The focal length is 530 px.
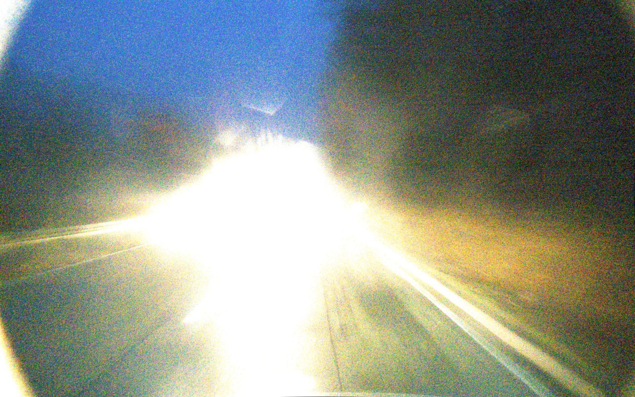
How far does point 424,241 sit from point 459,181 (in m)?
7.41

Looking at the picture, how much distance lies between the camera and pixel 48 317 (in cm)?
695

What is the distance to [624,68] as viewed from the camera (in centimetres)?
1158

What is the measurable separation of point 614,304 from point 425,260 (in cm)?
675

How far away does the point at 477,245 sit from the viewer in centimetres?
1322

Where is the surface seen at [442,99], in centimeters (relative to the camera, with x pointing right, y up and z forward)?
(580, 446, 2594)

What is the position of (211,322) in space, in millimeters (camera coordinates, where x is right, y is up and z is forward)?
(-1422, -1542, 6816)

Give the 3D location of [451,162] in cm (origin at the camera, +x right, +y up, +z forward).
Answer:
(585, 143, 2418)

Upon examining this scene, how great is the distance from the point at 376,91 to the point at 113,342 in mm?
23417

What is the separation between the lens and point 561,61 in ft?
45.3

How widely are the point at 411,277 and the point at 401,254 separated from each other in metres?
3.55

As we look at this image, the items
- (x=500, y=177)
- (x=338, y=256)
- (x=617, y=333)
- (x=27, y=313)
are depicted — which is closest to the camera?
(x=617, y=333)

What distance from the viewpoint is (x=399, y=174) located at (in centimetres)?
3970

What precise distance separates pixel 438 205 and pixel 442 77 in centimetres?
510

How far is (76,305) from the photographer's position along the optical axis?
7833 mm

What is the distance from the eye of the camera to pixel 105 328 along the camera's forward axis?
639cm

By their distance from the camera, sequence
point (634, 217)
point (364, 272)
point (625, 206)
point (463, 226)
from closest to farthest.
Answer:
point (634, 217)
point (625, 206)
point (364, 272)
point (463, 226)

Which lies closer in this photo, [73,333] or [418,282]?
[73,333]

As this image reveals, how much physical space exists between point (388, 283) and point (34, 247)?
7.25 metres

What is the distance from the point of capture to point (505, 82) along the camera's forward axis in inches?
717

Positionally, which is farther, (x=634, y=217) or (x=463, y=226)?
(x=463, y=226)

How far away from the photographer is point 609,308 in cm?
683

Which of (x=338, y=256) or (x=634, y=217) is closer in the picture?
(x=634, y=217)
